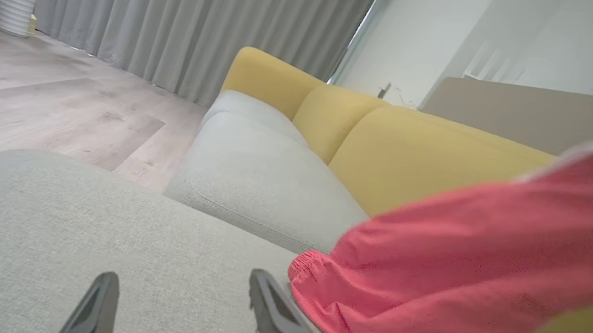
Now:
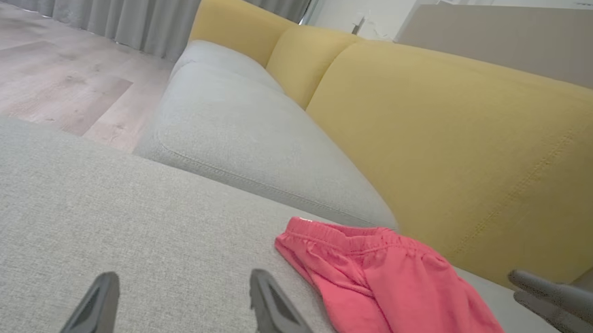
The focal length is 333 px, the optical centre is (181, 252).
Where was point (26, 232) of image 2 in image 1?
[80, 264]
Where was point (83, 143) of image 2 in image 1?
[127, 184]
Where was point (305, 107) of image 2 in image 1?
[328, 163]
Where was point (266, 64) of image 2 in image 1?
[293, 117]
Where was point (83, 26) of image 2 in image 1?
[125, 67]
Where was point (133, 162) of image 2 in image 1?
[170, 206]
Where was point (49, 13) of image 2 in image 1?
[95, 53]
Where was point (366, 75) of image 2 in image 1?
[390, 139]
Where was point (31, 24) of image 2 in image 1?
[77, 61]
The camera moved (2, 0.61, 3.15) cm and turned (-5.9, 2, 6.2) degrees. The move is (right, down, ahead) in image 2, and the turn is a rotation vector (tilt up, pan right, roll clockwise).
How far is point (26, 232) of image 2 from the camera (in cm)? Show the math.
Same point in image 1: (80, 264)
Lens distortion: small
Without the rotation = (80, 264) rotated by (5.9, -2, -6.2) degrees = (67, 241)
Parallax in x = 67 - 26 = 41 px
Pixels from centre = 67 - 181 = -114 px
Depth = (focal length · move right - pixels from centre · move ahead) / parallax = (333 · 2 - (-114) · 3.15) / 41 = (666 - (-359.1)) / 41 = 1025.1 / 41 = 25.0 cm
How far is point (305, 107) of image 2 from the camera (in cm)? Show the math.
Same point in image 1: (328, 163)
Lens distortion: small
Without the rotation = (328, 163) rotated by (5.9, -2, -6.2) degrees = (307, 111)
Parallax in y = 111 - 107 = 4 px, too small to triangulate
Depth ≈ 153.9 cm
